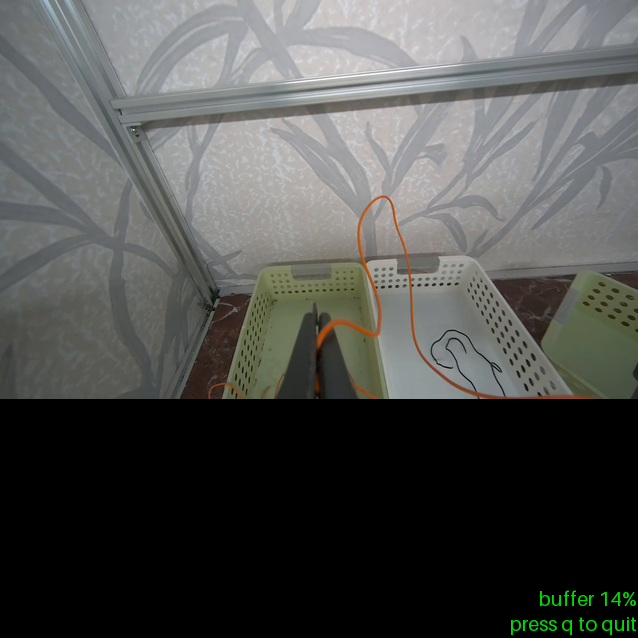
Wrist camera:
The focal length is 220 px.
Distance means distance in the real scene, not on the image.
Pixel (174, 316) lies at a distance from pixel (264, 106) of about 42.9cm.
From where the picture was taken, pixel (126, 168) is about 36.6cm away.
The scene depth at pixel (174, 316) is 45.1cm.
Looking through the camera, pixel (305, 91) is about 31.1cm away.
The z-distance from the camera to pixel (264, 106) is 31.3cm.
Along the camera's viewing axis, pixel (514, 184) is 42.0cm out.
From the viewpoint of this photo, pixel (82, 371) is 28.8cm away.
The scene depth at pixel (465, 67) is 29.7cm.
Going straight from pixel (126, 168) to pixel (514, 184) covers 68.7cm.
